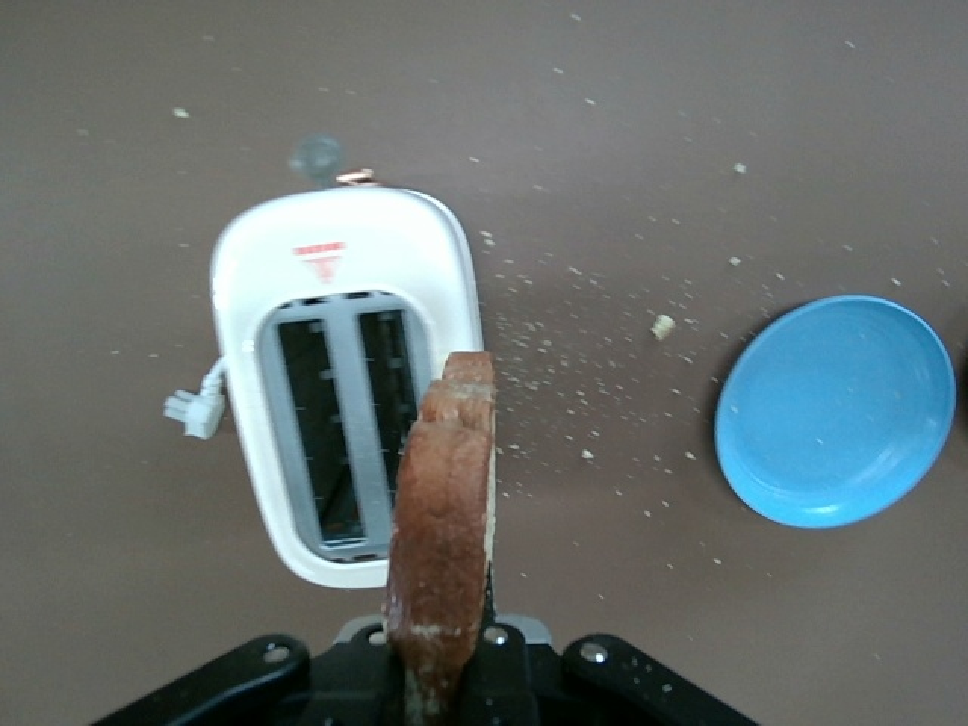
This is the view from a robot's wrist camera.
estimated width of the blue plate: 20 cm
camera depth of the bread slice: 10 cm
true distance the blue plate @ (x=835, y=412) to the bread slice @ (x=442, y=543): 49 cm
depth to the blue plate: 49 cm
